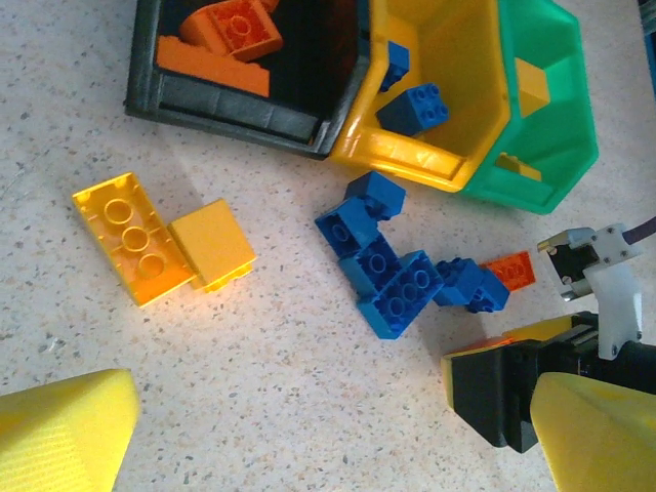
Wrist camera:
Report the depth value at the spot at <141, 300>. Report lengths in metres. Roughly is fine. 0.20 m
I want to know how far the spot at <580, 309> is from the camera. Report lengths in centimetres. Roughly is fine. 43 cm
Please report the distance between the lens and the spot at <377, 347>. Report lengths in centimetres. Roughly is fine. 29 cm
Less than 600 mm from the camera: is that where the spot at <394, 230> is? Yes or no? yes
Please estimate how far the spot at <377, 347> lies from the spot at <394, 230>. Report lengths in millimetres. 92 mm
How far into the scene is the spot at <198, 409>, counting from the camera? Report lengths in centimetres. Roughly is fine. 22 cm
